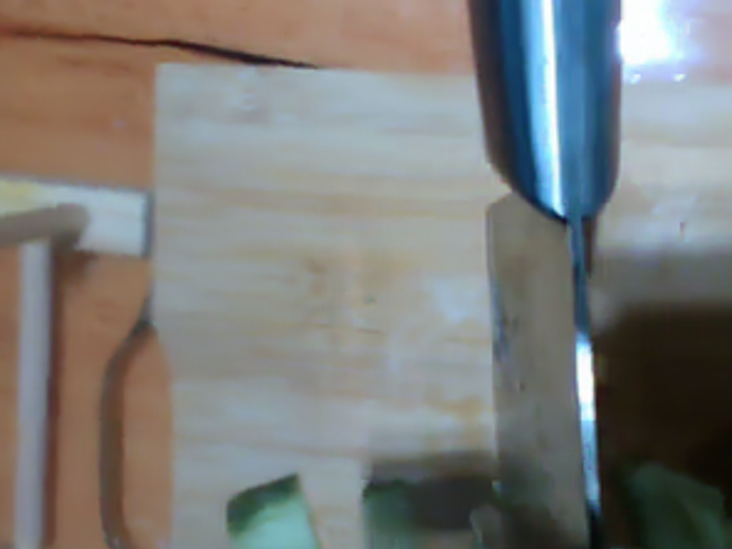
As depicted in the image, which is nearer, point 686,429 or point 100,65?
point 686,429

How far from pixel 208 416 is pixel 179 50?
4.38 inches

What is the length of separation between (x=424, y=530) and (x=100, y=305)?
124 mm

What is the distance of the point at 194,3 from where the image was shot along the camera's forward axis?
0.336m

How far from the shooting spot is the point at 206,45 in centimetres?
33.6

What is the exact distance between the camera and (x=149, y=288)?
331 millimetres

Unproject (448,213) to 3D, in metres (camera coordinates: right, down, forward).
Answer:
(0.023, -0.017, 0.309)

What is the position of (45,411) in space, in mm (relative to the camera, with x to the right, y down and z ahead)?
(-103, 44, 355)

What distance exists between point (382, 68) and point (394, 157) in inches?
1.23

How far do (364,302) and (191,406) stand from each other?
0.063 meters

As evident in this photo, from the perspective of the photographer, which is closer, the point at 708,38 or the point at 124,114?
the point at 708,38

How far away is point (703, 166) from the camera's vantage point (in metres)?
0.293

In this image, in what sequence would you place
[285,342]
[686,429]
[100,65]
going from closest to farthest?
[686,429] → [285,342] → [100,65]

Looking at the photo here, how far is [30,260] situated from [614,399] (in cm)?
18.0

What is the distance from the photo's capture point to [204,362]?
0.330 metres

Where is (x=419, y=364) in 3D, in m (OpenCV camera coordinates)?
(0.015, 0.025, 0.315)

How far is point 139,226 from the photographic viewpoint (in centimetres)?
32.9

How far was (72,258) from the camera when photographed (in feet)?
1.164

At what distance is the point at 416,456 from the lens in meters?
0.319

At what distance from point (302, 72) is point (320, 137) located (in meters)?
0.019

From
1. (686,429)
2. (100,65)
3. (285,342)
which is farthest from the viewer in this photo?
(100,65)

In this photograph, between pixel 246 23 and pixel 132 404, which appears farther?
pixel 132 404

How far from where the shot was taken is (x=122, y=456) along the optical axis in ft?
1.174
